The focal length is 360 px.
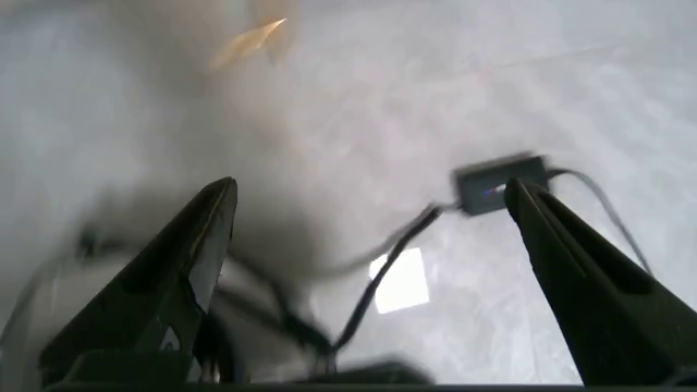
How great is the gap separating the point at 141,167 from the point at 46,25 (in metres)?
0.35

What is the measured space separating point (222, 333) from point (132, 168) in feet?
1.50

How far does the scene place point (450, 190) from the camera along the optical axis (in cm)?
81.1

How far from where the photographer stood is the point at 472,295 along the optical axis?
823mm

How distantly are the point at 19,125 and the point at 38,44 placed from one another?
18.1 cm

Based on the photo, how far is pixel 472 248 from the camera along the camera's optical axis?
817 millimetres

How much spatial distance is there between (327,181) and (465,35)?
45.4 centimetres

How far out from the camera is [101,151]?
0.78 meters

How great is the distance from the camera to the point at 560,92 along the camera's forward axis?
2.664 feet

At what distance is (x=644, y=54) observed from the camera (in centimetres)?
81.3

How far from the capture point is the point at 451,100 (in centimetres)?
80.7

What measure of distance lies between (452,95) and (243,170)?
501mm

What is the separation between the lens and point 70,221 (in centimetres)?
78.0

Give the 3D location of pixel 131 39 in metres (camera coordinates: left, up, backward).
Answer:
(0.470, 0.337, -0.764)

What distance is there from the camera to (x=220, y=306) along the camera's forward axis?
55.4cm

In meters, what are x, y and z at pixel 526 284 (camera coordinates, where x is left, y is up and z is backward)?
(-0.417, -0.210, -0.825)

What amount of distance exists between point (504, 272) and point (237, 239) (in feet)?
2.02

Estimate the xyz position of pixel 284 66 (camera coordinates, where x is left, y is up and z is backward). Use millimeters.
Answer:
(139, 283, -785)
